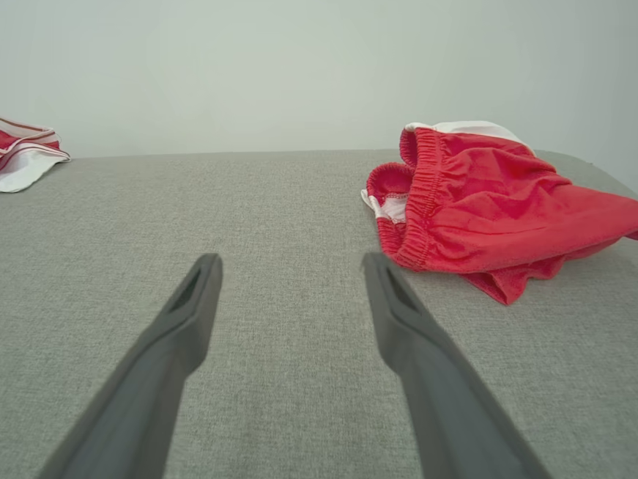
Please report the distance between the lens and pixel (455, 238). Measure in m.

0.234

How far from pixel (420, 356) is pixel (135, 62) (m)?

0.620

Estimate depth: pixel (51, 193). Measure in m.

0.349

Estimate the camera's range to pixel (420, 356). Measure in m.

0.077

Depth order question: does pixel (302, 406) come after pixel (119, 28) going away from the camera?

no

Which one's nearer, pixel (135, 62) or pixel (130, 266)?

pixel (130, 266)

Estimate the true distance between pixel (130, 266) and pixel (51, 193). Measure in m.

0.183

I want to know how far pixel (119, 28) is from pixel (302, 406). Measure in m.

0.580

